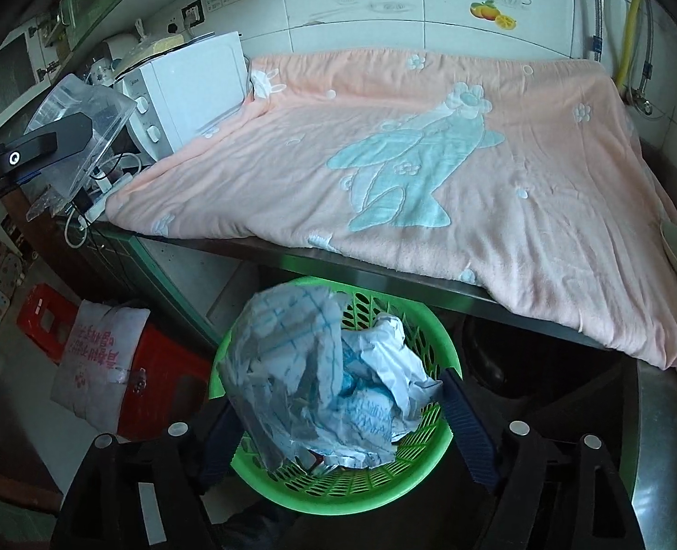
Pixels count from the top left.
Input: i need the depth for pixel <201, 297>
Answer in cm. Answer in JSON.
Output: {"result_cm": 68.0}
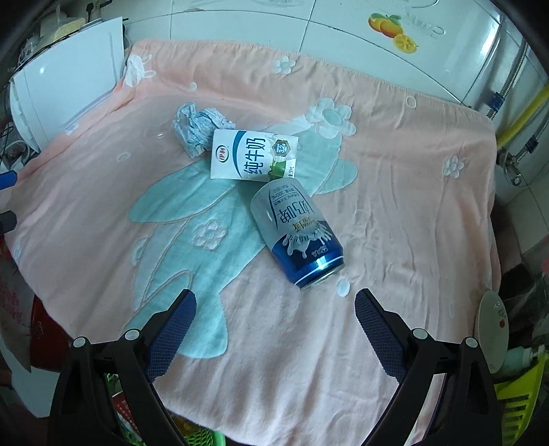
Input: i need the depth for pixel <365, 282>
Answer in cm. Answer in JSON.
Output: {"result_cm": 24.4}
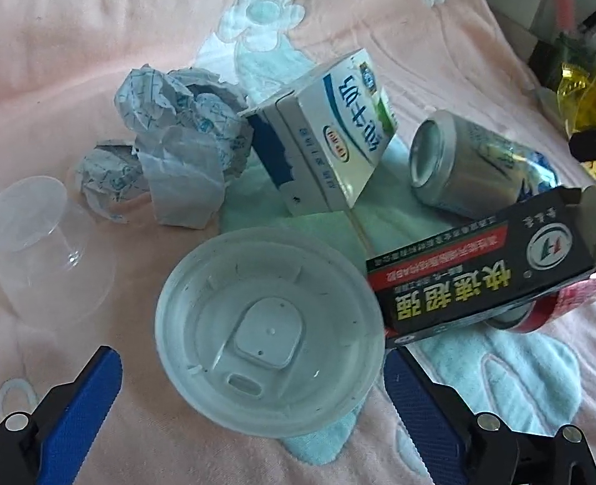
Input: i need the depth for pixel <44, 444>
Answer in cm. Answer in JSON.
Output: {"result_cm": 5.2}
